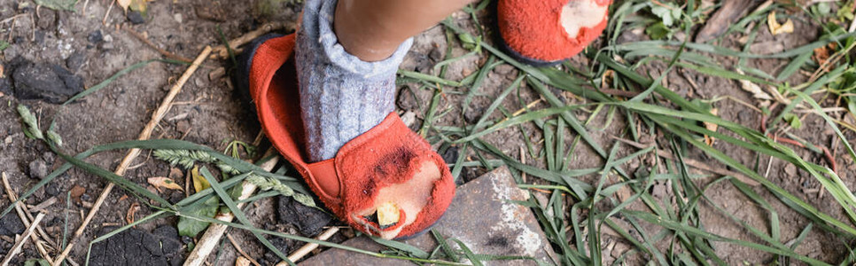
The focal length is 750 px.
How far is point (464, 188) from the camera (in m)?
0.560
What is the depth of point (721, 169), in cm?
61.6
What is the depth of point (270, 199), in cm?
54.2
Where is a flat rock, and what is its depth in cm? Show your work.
Location: (45, 82)
Endpoints: (11, 78), (82, 87)
Size in the image = √((82 - 11)² + (87 - 78)²) = 72 px
Physical size ≈ 5.1 cm
Distance = focal length · physical size / size in the image = 750 · 5.1 / 72 = 53.1 cm
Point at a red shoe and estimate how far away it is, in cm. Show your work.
Location: (358, 160)
Endpoints: (246, 68), (434, 222)
Size in the image = √((434 - 246)² + (222 - 68)²) = 243 px
Physical size ≈ 16.0 cm
Distance = focal length · physical size / size in the image = 750 · 16.0 / 243 = 49.4 cm
